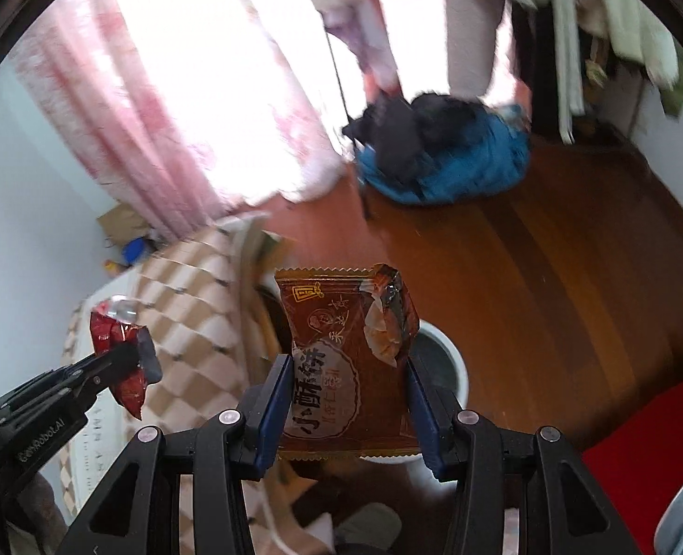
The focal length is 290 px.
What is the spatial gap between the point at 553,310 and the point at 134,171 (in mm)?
1375

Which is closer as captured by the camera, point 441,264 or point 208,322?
point 208,322

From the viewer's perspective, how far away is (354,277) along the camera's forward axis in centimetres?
11.8

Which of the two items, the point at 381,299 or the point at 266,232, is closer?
the point at 381,299

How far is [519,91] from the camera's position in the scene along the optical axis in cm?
89.0

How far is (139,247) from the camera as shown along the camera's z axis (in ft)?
3.400

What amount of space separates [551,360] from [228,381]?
74.4cm

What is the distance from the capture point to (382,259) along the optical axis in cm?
88.3

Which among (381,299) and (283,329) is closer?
(381,299)

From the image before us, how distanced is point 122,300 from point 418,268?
758mm

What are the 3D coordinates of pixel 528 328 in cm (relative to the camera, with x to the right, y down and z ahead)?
(50.3, 13.3, 64.7)

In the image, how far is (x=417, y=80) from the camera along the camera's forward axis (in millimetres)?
907

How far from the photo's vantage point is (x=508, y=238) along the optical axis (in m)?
0.803

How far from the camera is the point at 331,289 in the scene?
0.381 feet

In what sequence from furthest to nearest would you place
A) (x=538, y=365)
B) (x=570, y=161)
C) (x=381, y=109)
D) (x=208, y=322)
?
(x=570, y=161)
(x=381, y=109)
(x=538, y=365)
(x=208, y=322)

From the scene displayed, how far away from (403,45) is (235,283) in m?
1.009

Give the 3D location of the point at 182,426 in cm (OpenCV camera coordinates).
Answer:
(-21.0, 19.2, 29.8)

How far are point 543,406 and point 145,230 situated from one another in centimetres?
156.8

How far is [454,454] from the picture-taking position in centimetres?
6.4

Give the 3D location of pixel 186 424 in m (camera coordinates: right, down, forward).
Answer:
(-0.204, 0.189, 0.298)

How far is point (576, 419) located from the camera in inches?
18.76

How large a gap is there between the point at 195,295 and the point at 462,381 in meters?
0.436

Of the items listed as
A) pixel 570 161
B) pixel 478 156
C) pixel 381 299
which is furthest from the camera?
pixel 570 161
